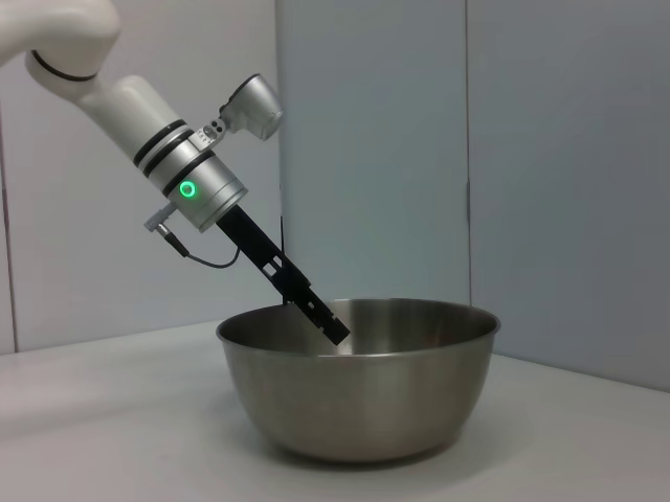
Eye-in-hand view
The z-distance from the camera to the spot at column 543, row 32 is 25 inches.
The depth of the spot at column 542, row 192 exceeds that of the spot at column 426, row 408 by 9 inches.
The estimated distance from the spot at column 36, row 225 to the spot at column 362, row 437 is 22 inches.
